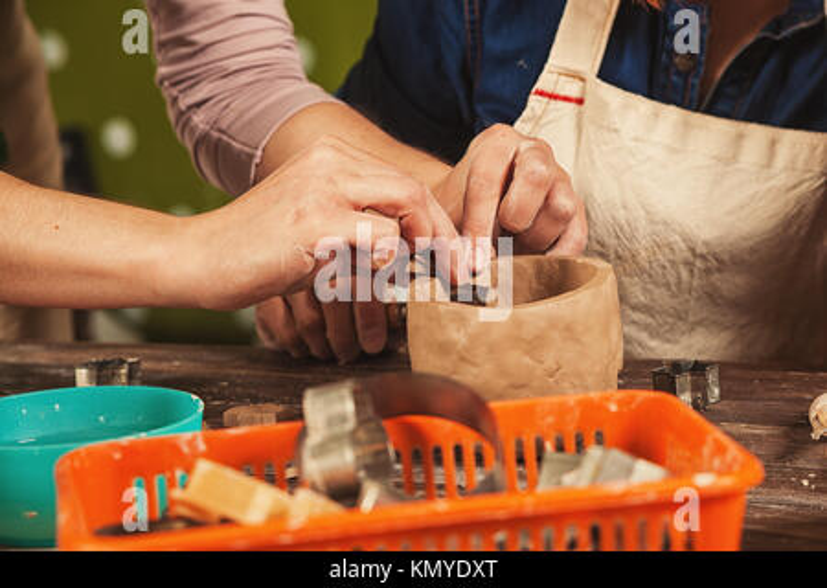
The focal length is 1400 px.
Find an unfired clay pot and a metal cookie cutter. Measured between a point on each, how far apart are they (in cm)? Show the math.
Unfired clay pot: pixel (530, 335), depth ≈ 63.5 cm
Metal cookie cutter: pixel (364, 440), depth ≈ 52.6 cm
Difference in the image plane ≈ 8.0 cm
Depth difference = 63.5 - 52.6 = 10.9 cm
Total distance = sqrt(difference in the image plane^2 + depth difference^2) = sqrt(8.0^2 + 10.9^2) = 13.5 cm
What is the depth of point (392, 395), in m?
0.557
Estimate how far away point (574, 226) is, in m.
0.843
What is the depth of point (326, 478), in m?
0.518
